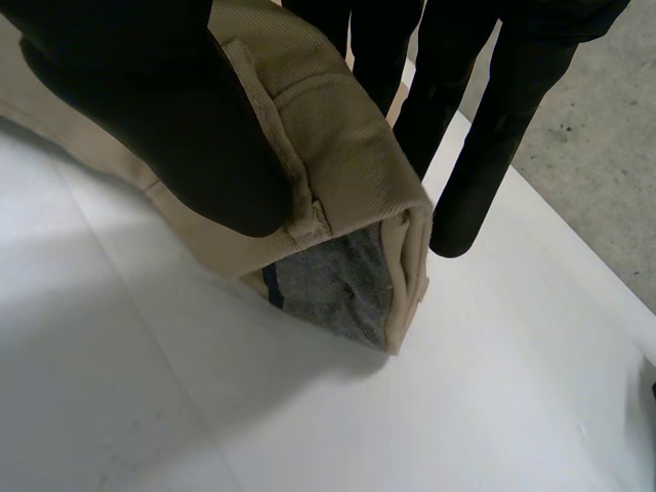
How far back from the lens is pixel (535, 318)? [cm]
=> Pixel (535, 318) sits about 27.0 centimeters away.
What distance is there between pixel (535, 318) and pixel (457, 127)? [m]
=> Approximately 0.295 meters.
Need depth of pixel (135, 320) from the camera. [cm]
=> Maybe 11.7 centimeters.
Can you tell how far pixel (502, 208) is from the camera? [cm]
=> It's roughly 38.3 centimeters from the lens.
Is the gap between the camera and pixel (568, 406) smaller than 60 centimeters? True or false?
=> true
